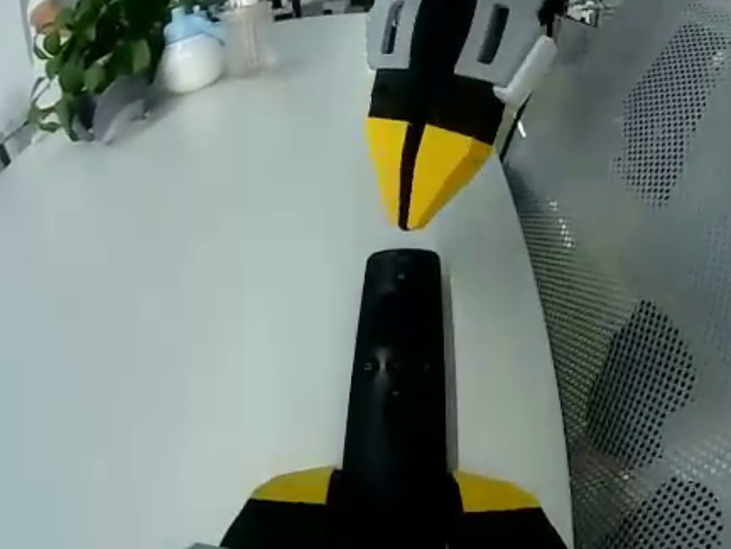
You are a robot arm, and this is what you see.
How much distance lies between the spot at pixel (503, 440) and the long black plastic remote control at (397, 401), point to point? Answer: About 50 mm apart.
